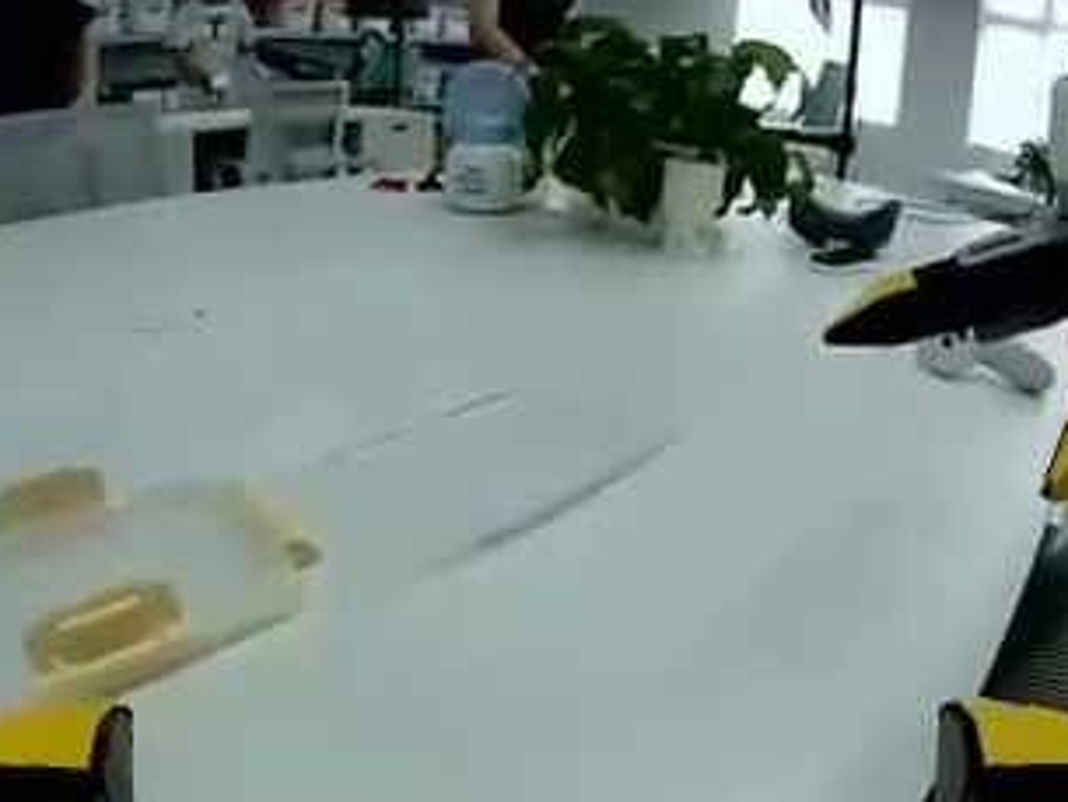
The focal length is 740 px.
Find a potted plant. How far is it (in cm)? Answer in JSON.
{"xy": [639, 124], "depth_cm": 83.4}
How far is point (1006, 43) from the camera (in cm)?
470.3
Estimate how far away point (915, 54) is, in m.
5.126
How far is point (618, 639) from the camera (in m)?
0.276
